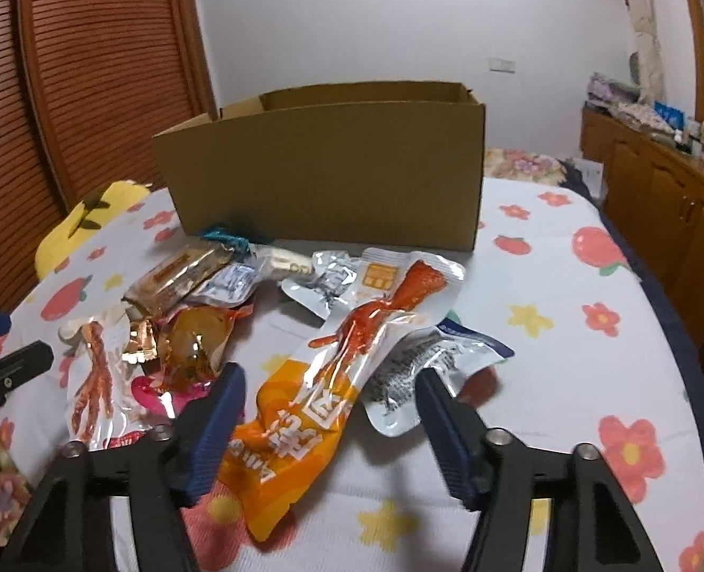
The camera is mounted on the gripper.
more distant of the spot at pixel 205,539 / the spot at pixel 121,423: The spot at pixel 121,423
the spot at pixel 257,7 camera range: 148.0 cm
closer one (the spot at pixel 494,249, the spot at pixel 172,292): The spot at pixel 172,292
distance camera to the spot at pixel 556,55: 134.0 cm
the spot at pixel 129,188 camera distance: 63.4 cm
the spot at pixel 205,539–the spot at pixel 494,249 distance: 28.4 cm
